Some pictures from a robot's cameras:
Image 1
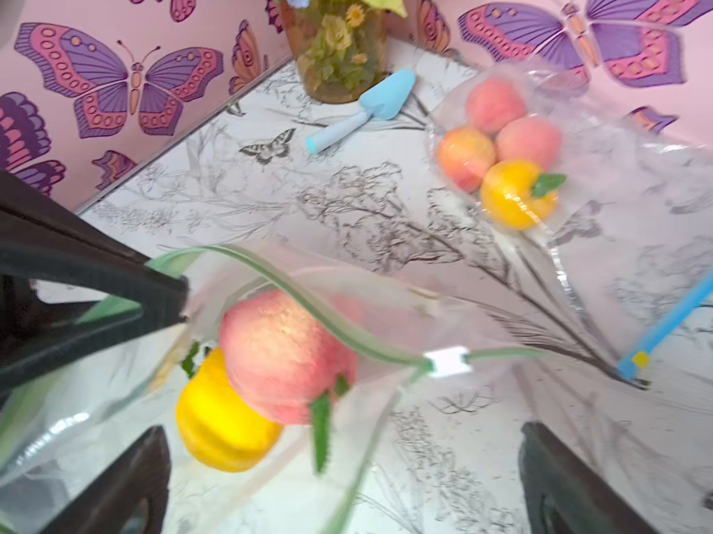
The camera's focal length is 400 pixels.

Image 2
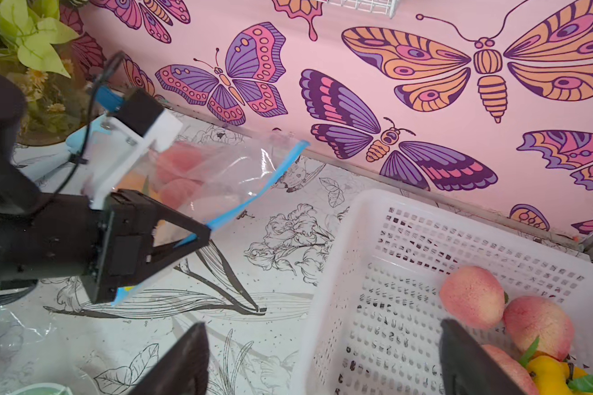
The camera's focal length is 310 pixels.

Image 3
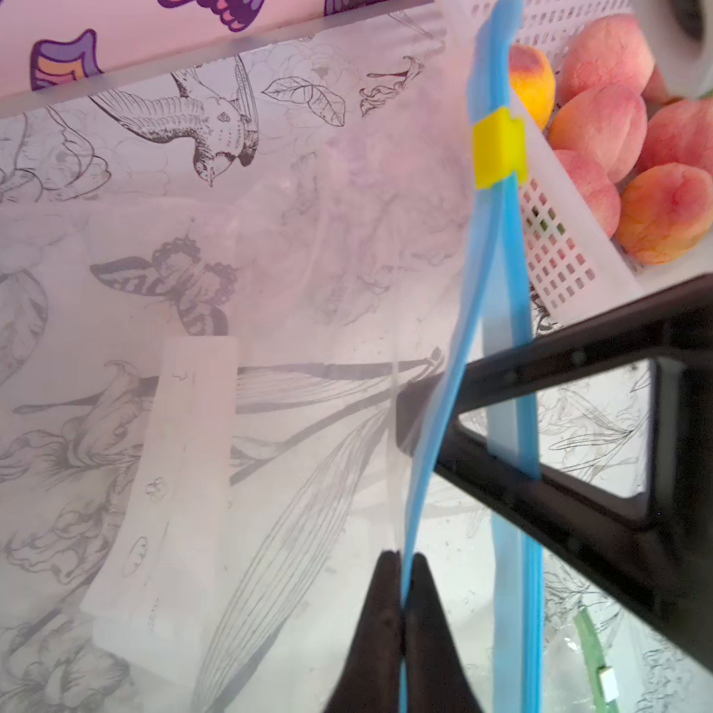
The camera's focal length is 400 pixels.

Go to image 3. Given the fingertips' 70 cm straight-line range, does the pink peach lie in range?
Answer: Yes.
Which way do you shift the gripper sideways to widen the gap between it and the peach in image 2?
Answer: Left.
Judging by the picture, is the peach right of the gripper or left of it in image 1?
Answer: Right.
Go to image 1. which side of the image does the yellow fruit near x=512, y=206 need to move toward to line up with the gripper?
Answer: Left.
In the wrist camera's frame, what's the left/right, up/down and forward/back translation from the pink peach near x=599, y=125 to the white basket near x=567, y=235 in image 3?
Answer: 4.8 cm to the left, 9.2 cm down, 6.2 cm back.
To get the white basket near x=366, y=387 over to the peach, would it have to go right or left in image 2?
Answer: Right.
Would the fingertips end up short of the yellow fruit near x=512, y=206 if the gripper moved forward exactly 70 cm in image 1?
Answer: No.
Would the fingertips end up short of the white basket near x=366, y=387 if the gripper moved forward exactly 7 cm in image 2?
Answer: Yes.
